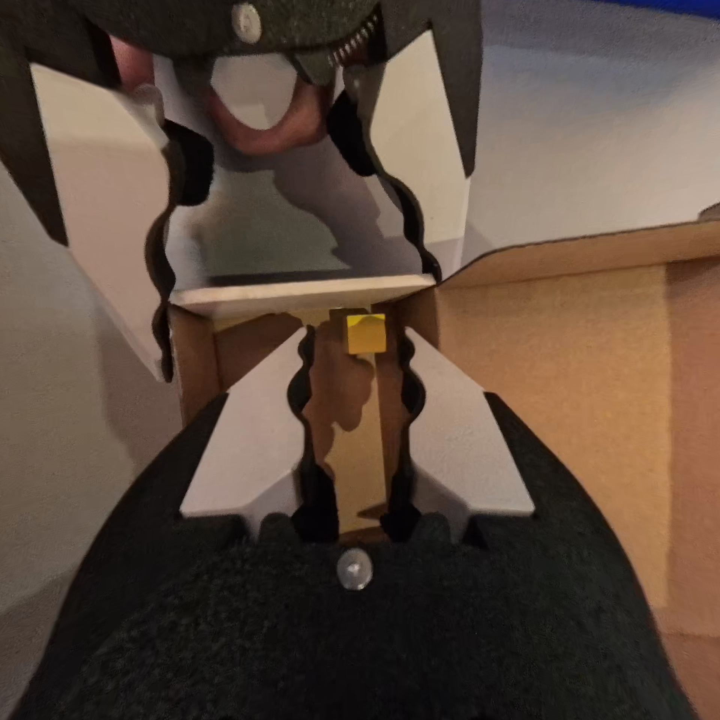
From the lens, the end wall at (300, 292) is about 116 millimeters away.
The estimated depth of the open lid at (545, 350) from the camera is 119 millimeters.
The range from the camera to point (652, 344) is 111 millimeters.
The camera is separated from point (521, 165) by 188 millimeters.
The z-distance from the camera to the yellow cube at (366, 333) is 153 millimeters.
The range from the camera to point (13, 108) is 65 millimeters.
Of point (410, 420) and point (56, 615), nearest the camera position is point (410, 420).
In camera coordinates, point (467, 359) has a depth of 127 millimeters.
